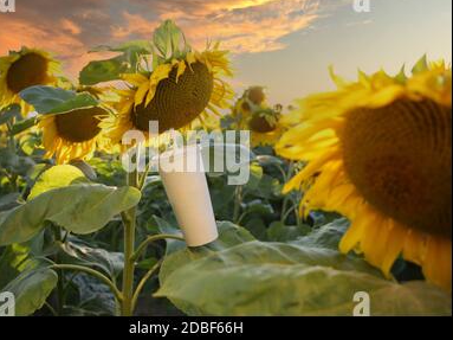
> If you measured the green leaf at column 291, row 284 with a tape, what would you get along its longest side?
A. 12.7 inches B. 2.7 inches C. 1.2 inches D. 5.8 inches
A
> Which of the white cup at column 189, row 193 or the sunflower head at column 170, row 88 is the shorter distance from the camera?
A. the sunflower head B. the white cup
B
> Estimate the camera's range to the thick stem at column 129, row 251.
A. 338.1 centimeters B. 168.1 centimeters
B
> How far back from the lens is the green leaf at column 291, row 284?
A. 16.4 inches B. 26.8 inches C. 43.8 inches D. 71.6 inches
C
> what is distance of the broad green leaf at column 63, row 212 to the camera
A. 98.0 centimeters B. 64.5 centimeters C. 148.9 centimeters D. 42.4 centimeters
C
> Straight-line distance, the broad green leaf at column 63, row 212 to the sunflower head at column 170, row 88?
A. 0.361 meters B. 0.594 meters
A
